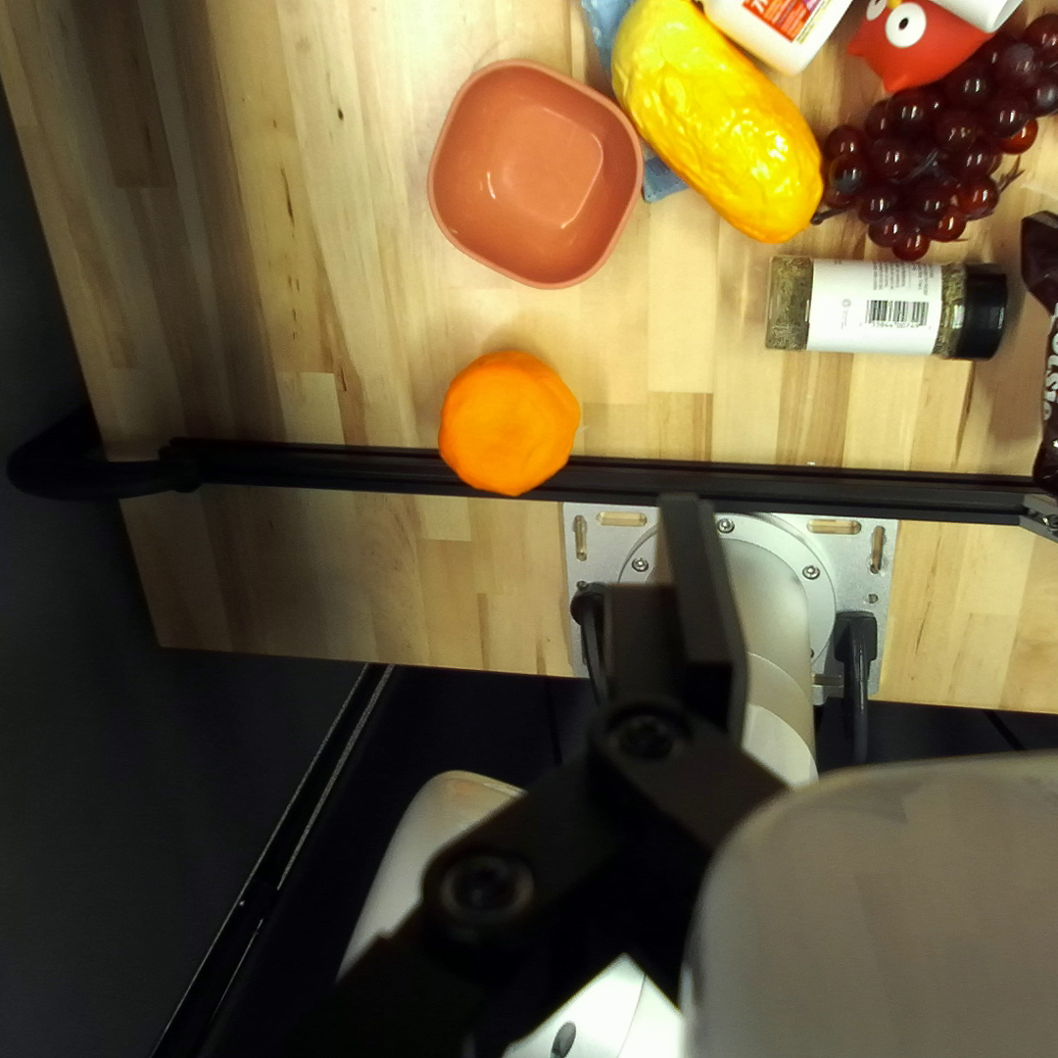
A grasp on the orange @ x=510, y=421 requires a jaw opening of about 6.9 cm.
Seen from the camera, the orange @ x=510, y=421 lies at a depth of 51.9 cm.
The straight-line distance between the pink bowl @ x=537, y=176 and the orange @ x=510, y=421 is 11.8 cm.
